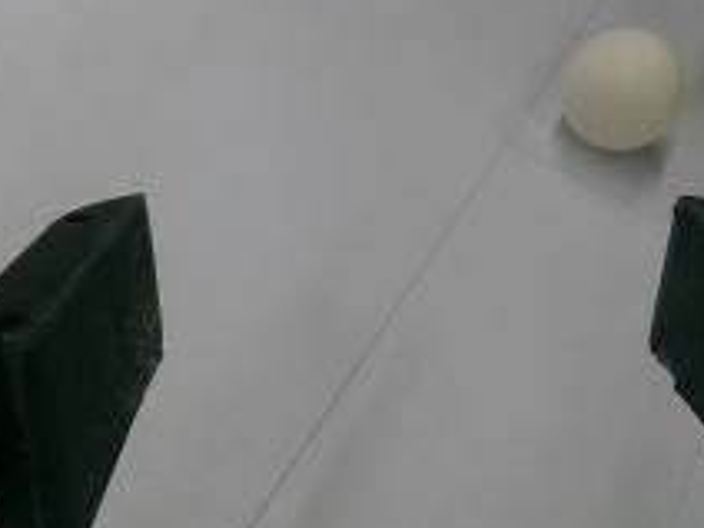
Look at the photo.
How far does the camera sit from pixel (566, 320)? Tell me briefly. 21.4 cm, roughly.
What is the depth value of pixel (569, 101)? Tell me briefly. Roughly 24.6 cm.
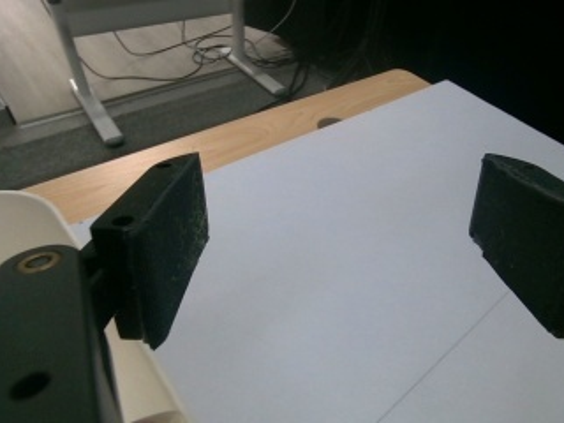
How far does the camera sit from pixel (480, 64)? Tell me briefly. 126.0 cm, roughly.
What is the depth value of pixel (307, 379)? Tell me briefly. Roughly 28.2 cm.
